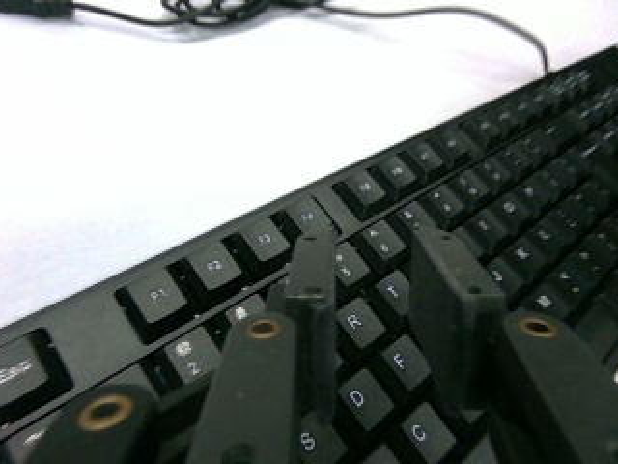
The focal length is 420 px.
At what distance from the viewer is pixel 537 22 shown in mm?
340

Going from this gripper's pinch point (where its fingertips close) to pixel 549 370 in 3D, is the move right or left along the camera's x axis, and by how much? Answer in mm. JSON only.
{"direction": "right", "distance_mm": 17}

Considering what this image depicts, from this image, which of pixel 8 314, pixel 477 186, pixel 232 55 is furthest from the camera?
pixel 232 55

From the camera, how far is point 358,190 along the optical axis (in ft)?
0.54

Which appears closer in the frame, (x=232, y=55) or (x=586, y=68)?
(x=232, y=55)

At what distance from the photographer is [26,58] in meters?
0.20

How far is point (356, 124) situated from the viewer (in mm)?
221

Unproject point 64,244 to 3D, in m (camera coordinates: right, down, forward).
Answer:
(-0.085, 0.004, 0.153)

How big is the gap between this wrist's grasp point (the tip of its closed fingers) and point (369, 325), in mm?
32

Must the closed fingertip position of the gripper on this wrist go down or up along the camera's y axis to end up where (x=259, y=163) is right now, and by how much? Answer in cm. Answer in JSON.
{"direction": "up", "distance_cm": 3.9}

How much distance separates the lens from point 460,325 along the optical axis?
7.4 cm

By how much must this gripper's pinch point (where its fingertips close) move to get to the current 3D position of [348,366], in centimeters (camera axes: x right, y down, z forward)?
(-0.6, 3.4, 1.8)

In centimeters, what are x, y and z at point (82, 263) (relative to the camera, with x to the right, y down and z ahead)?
(-7.8, 1.1, 15.1)

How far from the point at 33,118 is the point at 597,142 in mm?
279

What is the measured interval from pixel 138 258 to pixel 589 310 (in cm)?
17.5

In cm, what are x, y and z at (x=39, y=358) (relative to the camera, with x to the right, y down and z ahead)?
(-6.9, 3.3, 11.2)

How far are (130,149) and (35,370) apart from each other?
0.328 feet

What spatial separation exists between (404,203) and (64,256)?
12.6 centimetres

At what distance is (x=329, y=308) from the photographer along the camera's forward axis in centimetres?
7.4

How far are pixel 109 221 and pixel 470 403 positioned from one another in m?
0.14

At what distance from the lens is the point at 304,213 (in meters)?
0.15

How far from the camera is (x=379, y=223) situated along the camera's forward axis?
0.16 metres

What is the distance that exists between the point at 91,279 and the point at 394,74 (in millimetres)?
200

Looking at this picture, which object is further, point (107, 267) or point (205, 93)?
point (205, 93)

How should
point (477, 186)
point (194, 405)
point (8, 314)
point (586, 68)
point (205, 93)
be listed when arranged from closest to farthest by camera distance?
point (194, 405) → point (8, 314) → point (477, 186) → point (205, 93) → point (586, 68)

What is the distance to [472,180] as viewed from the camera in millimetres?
182

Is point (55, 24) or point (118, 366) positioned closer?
point (118, 366)
